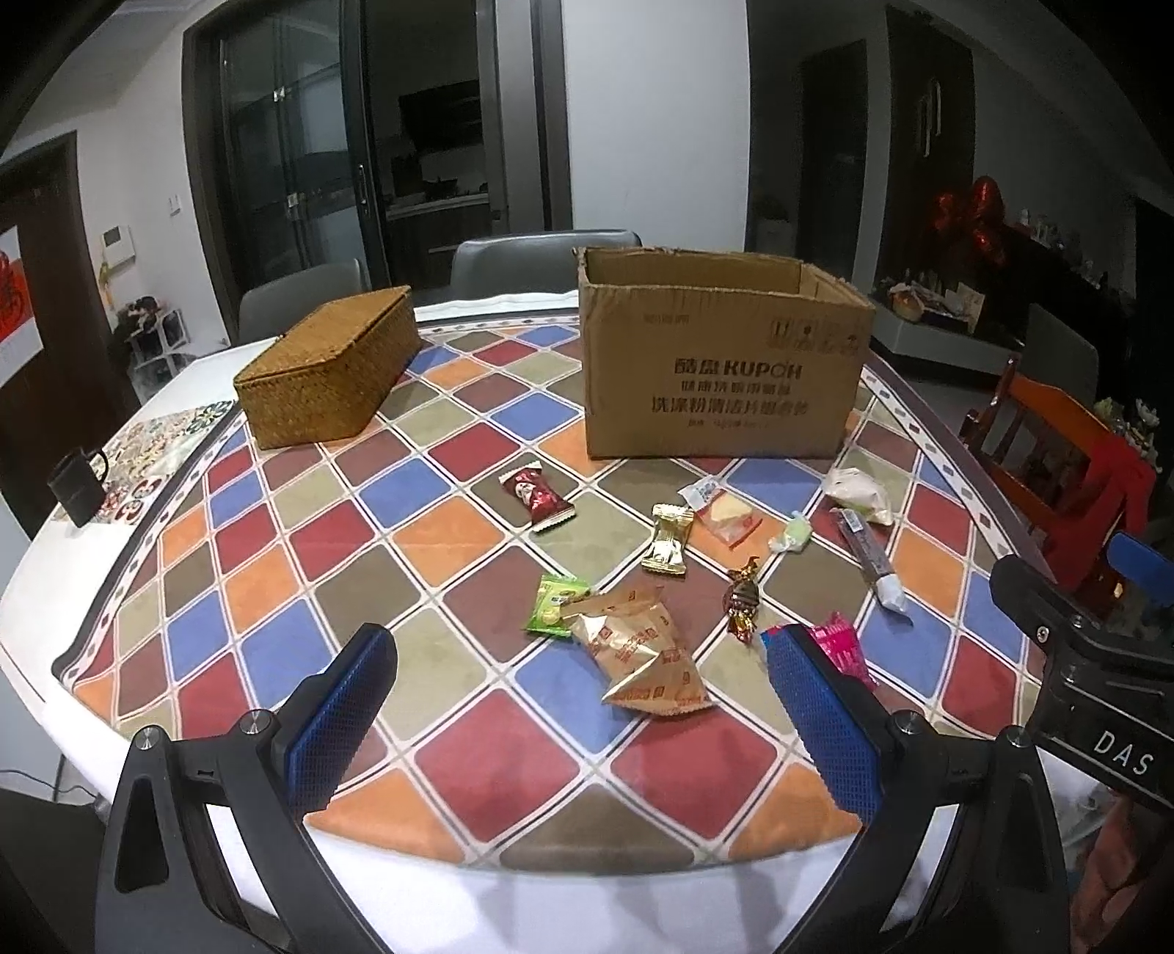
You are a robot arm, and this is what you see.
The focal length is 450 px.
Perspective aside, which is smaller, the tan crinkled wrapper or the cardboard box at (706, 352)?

tan crinkled wrapper

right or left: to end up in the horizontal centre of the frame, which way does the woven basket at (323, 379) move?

right

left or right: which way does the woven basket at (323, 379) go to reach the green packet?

right

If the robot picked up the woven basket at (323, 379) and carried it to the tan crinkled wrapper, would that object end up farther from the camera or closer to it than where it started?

closer

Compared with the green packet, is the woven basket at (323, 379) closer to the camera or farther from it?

farther

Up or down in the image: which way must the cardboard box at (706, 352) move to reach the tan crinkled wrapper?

down

